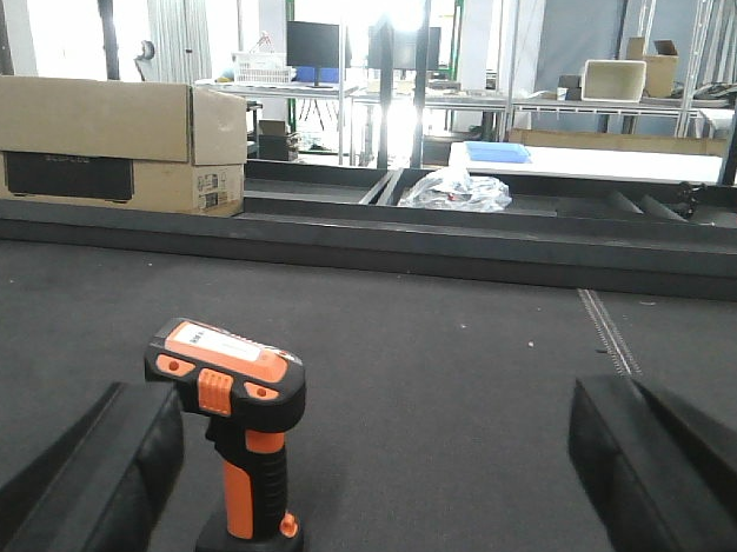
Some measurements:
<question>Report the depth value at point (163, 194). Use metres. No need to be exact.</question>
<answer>1.04</answer>
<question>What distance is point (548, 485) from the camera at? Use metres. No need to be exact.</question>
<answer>0.53</answer>
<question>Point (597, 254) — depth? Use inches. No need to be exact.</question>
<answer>36</answer>
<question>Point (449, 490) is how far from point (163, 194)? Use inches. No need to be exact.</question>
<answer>30</answer>
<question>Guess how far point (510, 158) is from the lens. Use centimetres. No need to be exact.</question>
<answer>224</answer>
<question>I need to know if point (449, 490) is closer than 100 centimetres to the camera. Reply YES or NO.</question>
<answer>YES</answer>
